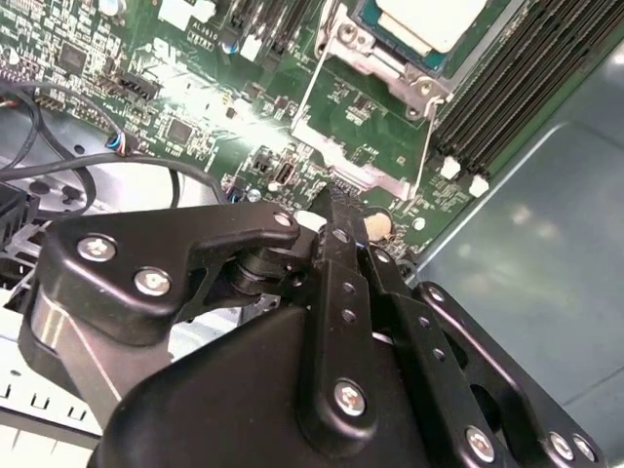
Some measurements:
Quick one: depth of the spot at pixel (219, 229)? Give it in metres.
0.095 metres
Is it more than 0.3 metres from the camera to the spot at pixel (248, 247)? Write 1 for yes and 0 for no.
0
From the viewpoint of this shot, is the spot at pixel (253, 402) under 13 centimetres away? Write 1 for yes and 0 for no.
1
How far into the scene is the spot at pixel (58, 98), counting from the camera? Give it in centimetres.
19.6 centimetres
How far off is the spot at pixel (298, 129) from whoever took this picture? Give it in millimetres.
202 millimetres
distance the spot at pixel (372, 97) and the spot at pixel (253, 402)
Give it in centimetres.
17.1 centimetres
